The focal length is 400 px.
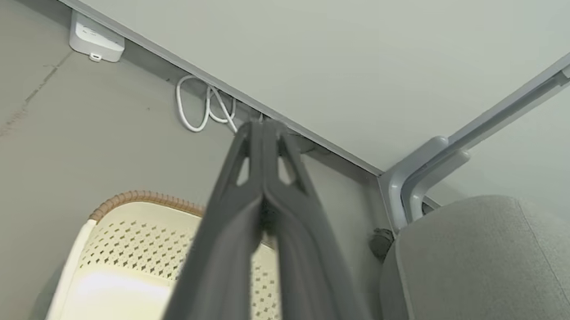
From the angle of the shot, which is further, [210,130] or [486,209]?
[210,130]

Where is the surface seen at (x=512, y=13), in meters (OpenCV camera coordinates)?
(0.392, -0.252, 0.668)

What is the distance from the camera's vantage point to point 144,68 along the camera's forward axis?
773 mm

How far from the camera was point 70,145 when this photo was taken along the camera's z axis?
0.587 meters

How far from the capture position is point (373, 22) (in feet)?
2.233

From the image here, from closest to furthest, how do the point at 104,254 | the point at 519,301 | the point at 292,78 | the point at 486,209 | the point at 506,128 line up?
1. the point at 104,254
2. the point at 519,301
3. the point at 486,209
4. the point at 292,78
5. the point at 506,128

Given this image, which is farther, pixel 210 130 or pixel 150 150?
pixel 210 130

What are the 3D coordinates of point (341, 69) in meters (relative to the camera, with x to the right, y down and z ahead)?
(0.107, -0.173, 0.757)

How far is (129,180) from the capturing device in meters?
0.620

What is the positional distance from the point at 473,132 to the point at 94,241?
77.1 cm

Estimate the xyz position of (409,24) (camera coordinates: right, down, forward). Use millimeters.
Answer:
(218, -237, 684)

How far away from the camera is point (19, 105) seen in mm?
565

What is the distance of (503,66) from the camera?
752mm

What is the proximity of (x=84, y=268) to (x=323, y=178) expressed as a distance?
0.575 metres

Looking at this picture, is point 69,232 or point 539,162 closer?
point 69,232

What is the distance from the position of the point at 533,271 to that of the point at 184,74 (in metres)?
0.699

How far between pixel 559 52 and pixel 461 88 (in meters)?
0.182

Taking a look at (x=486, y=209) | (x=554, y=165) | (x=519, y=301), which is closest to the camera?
(x=519, y=301)

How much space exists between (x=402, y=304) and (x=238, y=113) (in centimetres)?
48.0

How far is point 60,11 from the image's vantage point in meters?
0.712

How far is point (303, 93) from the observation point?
0.800 meters

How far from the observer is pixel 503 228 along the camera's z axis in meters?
0.624

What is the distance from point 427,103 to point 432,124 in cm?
6.6
